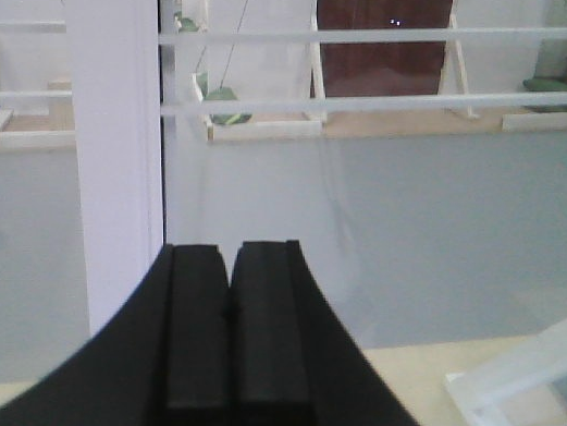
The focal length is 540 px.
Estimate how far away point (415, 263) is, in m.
0.64
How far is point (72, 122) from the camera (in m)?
0.50
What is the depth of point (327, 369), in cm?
7.6
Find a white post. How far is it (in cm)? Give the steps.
Location: (115, 122)
Edge pixels: (74, 119), (159, 114)
Size in the image = sqrt((159 - 74)**2 + (119 - 114)**2) = 85 px
True size ~ 7.5 cm
Depth = focal length * true size / size in the image = 540 * 7.5 / 85 = 47.6 cm
